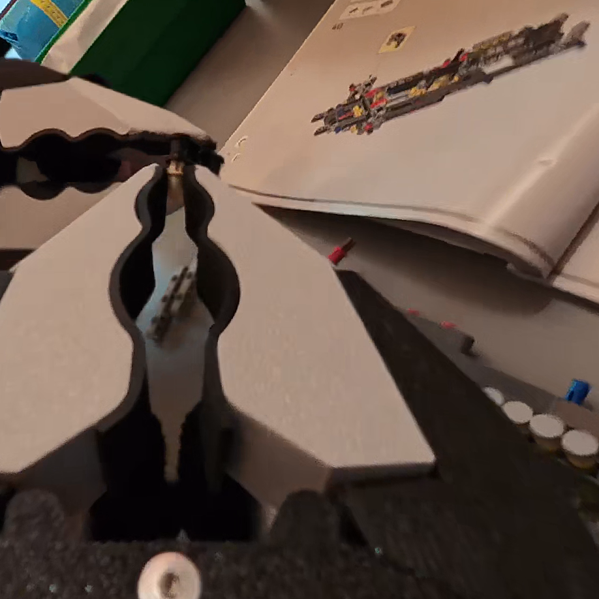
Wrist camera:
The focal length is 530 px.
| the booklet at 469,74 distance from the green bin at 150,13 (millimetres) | 335 |
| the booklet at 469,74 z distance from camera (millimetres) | 290 |
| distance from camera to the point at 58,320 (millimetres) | 79 |
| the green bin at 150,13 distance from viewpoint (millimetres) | 468 |
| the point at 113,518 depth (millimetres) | 280 |
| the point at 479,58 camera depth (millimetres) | 293 |
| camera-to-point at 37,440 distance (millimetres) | 64 |
